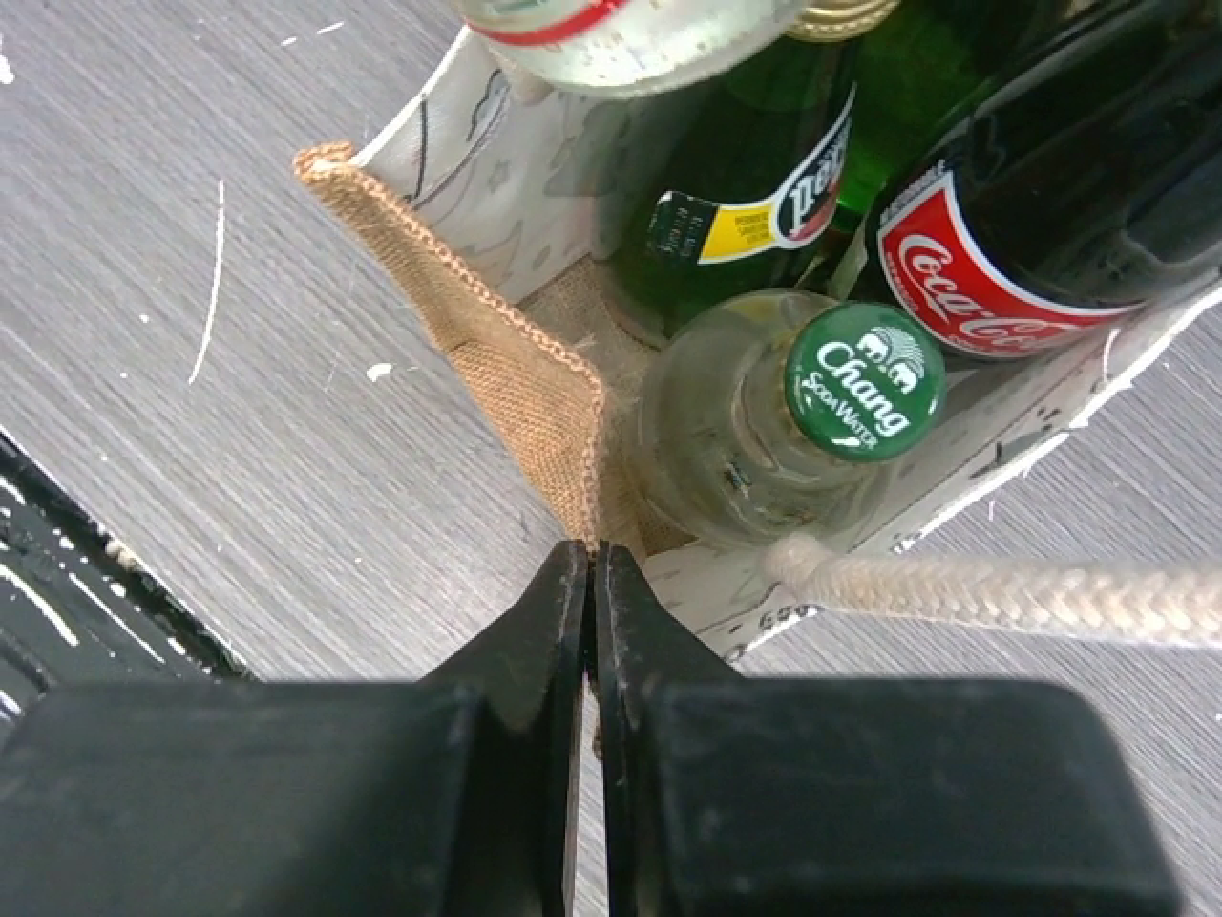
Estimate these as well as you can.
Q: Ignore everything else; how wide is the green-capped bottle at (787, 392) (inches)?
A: About 2.1 in
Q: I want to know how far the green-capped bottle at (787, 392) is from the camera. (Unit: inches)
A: About 5.0 in
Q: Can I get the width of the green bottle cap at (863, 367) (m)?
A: About 0.025 m
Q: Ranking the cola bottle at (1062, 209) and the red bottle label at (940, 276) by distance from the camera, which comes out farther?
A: The red bottle label
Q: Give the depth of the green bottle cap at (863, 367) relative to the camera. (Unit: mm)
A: About 121 mm
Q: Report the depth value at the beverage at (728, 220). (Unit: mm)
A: About 177 mm
